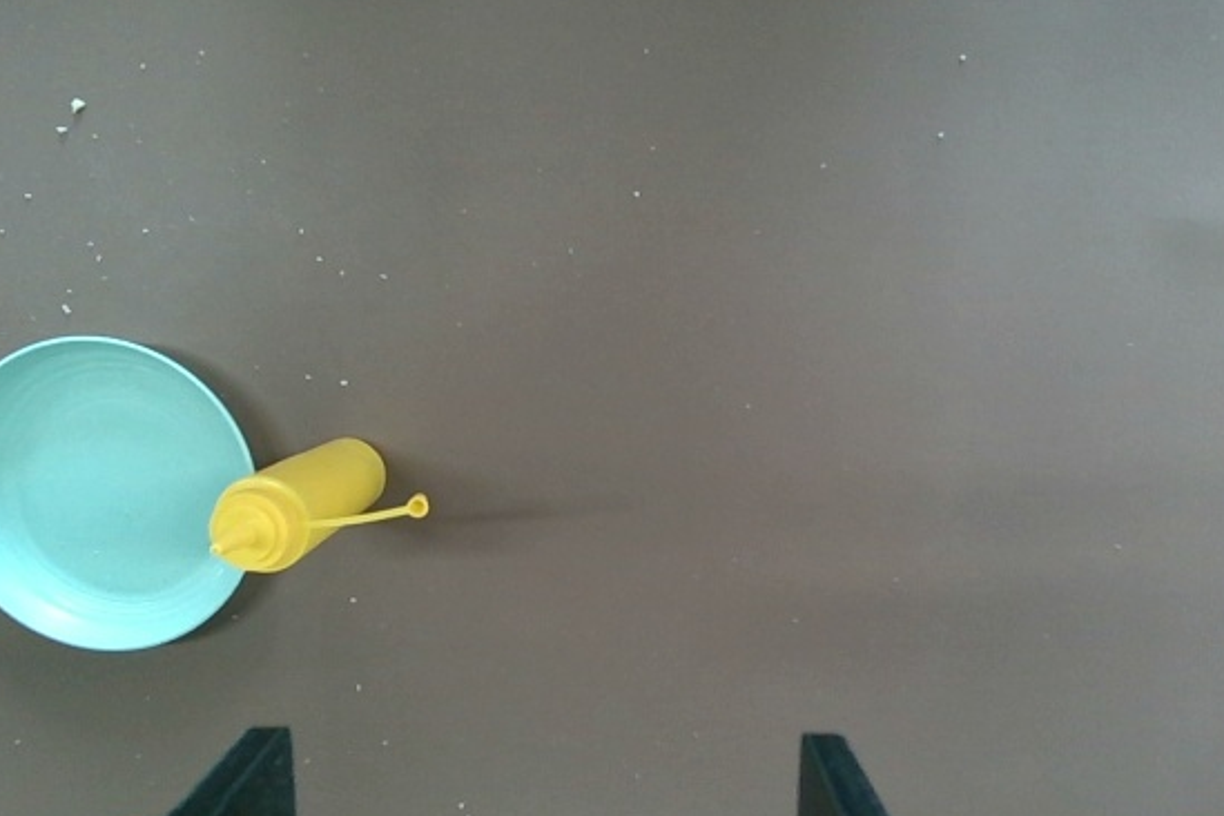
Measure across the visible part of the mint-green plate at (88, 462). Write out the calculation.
Real span ≈ 19.7 cm
Edge pixels: (77, 645), (110, 339)
Span in the image = √((110 - 77)² + (645 - 339)²) = 308 px
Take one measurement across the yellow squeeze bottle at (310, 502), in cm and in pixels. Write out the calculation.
Real span ≈ 4.8 cm
Edge pixels: (293, 458), (324, 539)
Span in the image = √((324 - 293)² + (539 - 458)²) = 87 px
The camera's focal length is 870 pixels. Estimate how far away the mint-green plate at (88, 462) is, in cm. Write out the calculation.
Distance = focal length · real span / span in the image = 870 · 19.7 / 308 = 55.6 cm
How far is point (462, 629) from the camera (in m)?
0.56
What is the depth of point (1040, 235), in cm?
52.3
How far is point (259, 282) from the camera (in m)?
0.53
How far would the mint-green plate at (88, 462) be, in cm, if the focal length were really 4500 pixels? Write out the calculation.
Distance = focal length · real span / span in the image = 4500 · 19.7 / 308 = 287.8 cm
